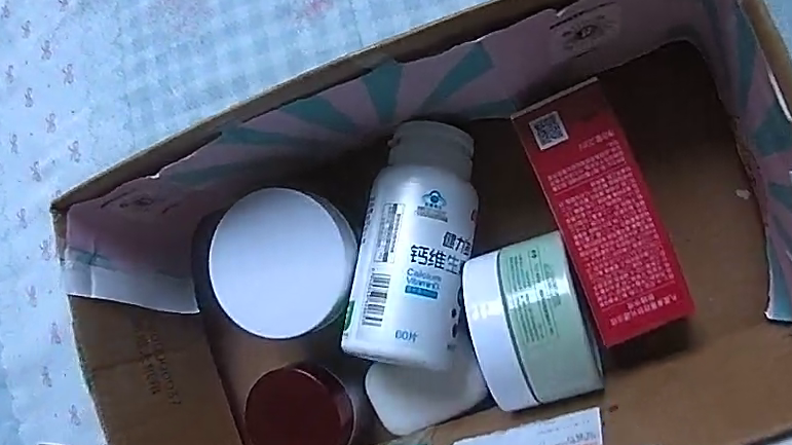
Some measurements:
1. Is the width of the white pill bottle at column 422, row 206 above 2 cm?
Yes
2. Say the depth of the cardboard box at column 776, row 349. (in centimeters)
20.2
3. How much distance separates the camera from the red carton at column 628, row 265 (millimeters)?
228
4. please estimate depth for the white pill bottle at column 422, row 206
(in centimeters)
25.4
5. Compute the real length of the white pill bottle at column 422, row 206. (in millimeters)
105
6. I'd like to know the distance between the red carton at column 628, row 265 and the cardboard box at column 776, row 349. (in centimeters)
7.1
